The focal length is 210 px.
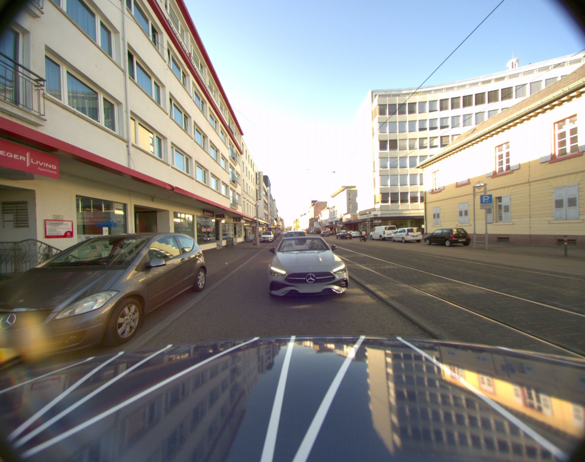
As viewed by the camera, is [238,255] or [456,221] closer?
[238,255]

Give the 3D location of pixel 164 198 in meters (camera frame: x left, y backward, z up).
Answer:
(6.15, -9.80, 1.65)

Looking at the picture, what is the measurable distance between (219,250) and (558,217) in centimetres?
2367

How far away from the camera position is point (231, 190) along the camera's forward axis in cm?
2476

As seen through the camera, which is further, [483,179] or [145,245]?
[483,179]

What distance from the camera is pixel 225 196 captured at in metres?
22.3

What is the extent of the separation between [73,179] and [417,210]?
42470mm

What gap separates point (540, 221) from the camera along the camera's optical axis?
531 inches

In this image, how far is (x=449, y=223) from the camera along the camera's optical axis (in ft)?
69.2

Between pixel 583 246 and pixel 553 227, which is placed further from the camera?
pixel 553 227

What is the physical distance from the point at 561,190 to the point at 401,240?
38.3ft

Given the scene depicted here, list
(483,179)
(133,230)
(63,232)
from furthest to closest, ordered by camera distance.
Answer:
(483,179) > (133,230) > (63,232)

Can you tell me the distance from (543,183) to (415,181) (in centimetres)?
2520

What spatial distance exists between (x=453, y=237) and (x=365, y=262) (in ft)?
35.1

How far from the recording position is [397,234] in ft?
77.1

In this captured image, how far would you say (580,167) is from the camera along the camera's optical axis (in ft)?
38.0

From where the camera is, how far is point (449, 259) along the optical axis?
9967mm

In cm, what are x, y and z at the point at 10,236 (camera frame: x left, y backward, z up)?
(717, -520, -9)

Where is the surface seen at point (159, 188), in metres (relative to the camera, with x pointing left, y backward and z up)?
(5.09, -7.81, 1.70)

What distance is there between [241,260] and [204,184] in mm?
8597

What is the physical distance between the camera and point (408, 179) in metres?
37.1

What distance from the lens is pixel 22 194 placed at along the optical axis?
501 centimetres

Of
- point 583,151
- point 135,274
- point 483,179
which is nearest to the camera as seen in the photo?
point 135,274
